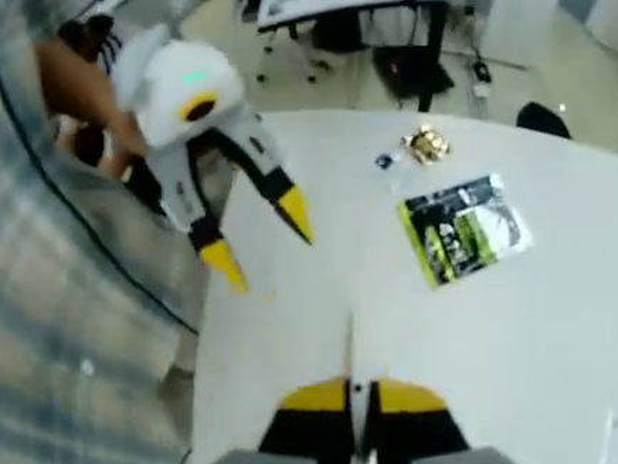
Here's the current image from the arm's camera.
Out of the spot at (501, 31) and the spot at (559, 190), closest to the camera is the spot at (559, 190).
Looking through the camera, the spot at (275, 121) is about 0.456m away.
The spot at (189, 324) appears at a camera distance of 0.341m.
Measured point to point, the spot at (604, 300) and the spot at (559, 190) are 0.181m apart.
